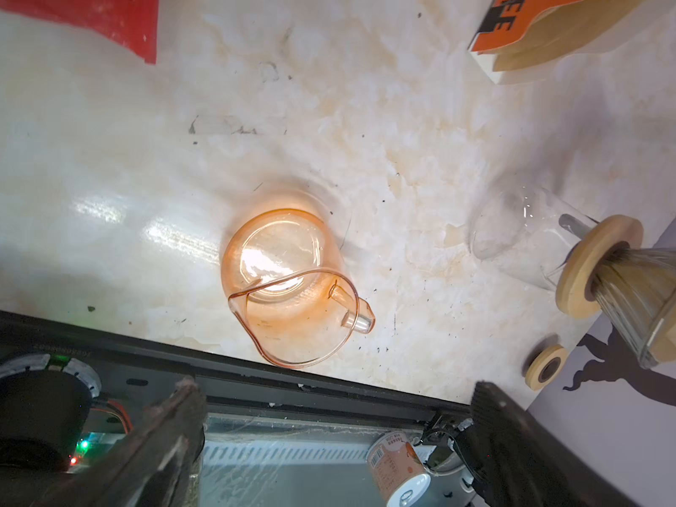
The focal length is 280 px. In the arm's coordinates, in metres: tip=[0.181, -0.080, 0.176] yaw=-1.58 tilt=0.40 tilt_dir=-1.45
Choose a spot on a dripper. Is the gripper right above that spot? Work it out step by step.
Dripper: pixel (649, 303)
Going straight down, the gripper lands at: (254, 228)
Error right in the picture ≈ 0.255 m
Error up in the picture ≈ -0.038 m
Picture right, in the arm's axes = (cos(yaw), sin(yaw)) = (cos(-1.58), sin(-1.58)) = (-0.009, -1.000)
Picture up, in the arm's axes = (-sin(yaw), cos(yaw)) = (1.000, -0.009)
Move = error right × picture right + error up × picture up = 0.255 × (-0.009, -1.000) + (-0.038) × (1.000, -0.009) = (-0.040, -0.255) m
Goal = tip + move = (0.181, -0.080) + (-0.040, -0.255) = (0.141, -0.335) m
Length of the move = √((-0.040)² + (-0.255)²) = 0.258 m
Lined up (within 0.02 m)? 0.258 ≥ 0.02, so no
